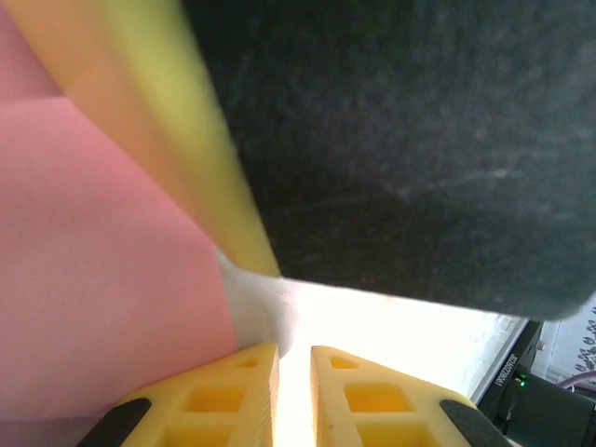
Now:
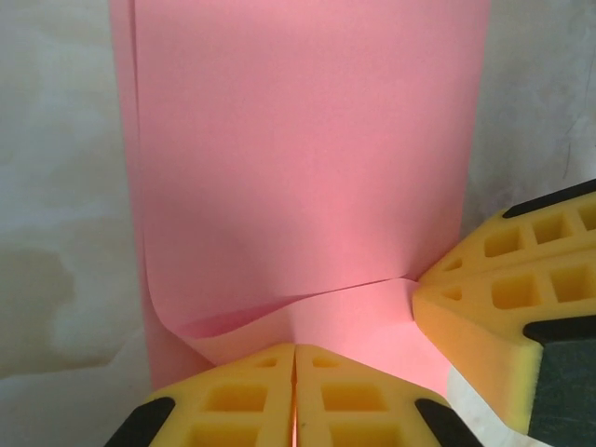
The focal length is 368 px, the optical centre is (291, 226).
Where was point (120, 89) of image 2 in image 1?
out of view
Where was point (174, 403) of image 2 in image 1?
on the gripper
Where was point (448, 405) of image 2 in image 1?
on the gripper
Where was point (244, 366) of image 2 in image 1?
on the gripper
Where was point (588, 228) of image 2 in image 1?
out of view
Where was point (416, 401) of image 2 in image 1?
on the gripper
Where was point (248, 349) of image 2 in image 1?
moved
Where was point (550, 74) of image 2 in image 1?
out of view
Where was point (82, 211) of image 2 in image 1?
out of view
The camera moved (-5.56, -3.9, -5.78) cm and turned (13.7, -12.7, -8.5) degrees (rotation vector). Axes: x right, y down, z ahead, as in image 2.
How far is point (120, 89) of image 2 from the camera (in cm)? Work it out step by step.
Same point in image 1: out of view, so can't triangulate
Estimated depth: about 6.6 cm
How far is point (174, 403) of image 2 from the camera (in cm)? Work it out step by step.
Same point in image 1: it moves with the camera, so can't triangulate
Estimated depth: about 6.2 cm
